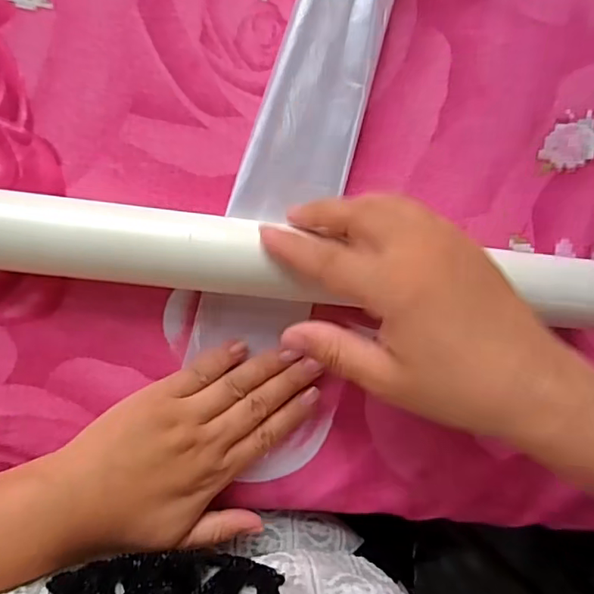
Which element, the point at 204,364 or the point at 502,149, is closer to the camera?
the point at 204,364

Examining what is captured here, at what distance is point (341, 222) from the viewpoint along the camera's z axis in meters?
0.251

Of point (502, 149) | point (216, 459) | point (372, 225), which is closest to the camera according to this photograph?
point (372, 225)

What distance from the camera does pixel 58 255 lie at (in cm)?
26.7

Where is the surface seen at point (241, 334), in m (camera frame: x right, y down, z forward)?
(-0.033, 0.022, 0.303)

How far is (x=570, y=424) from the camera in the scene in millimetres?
209

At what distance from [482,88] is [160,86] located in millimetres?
180

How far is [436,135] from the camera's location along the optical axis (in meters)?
0.312

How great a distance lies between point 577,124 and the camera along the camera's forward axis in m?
0.324

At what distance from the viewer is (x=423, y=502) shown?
0.330m

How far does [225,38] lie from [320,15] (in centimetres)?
5.2

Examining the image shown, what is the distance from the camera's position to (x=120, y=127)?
283mm

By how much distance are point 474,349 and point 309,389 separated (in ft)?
0.373

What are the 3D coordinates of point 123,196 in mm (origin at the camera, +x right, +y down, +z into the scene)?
(-96, -54, 288)

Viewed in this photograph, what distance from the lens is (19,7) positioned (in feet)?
0.900

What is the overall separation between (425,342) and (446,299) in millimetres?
19

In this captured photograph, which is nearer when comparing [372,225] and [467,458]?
[372,225]

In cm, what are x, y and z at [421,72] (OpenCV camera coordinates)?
(6.9, -12.6, 30.8)

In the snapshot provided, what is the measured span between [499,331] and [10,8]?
0.286m

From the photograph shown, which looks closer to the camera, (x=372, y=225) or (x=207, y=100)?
(x=372, y=225)

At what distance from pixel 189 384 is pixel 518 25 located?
0.273 meters

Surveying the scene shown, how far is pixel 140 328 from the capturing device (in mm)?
293

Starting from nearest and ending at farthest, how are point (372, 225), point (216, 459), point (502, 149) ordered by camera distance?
point (372, 225), point (216, 459), point (502, 149)
